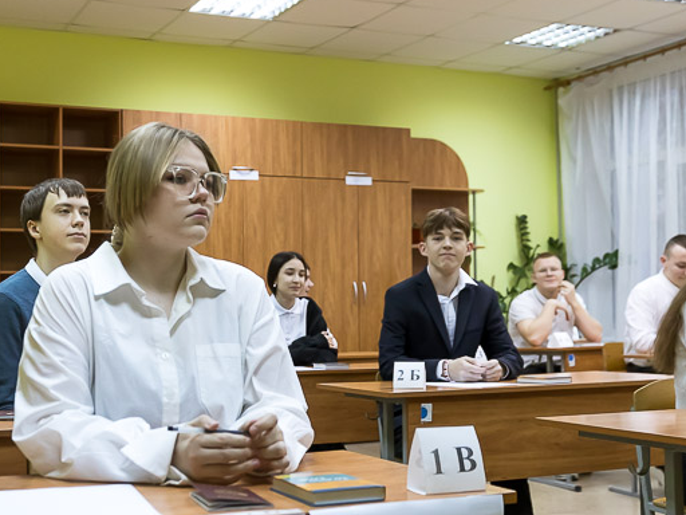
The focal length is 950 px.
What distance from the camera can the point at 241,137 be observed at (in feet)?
24.3

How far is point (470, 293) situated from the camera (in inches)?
153

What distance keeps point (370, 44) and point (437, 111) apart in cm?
112

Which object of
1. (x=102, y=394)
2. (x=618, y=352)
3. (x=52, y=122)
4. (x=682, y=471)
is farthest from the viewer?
(x=52, y=122)

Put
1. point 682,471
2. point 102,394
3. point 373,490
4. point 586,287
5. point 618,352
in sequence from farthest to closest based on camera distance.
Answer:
point 586,287, point 618,352, point 682,471, point 102,394, point 373,490

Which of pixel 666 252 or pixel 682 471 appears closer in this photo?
pixel 682 471

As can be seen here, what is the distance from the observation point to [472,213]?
28.7 feet

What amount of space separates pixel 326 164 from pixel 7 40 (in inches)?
101

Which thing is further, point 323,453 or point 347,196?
point 347,196

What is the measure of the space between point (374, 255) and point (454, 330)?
12.9 feet

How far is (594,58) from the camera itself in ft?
27.7

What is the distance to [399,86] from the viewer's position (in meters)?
8.56

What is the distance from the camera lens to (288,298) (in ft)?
19.0

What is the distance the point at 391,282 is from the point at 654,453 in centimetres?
364

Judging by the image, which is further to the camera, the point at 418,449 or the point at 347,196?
the point at 347,196

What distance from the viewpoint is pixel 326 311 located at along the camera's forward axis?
7532 mm

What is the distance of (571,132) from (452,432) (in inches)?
311

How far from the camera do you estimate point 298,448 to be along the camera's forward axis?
1702 millimetres

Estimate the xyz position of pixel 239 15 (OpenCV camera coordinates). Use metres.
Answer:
(-0.76, -1.77, 7.04)

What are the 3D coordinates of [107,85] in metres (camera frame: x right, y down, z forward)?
(-1.82, -1.33, 7.41)

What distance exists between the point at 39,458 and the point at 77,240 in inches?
50.5

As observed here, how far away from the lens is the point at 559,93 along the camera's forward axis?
30.1ft

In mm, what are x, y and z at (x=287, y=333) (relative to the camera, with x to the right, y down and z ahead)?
(-349, 477, 5954)
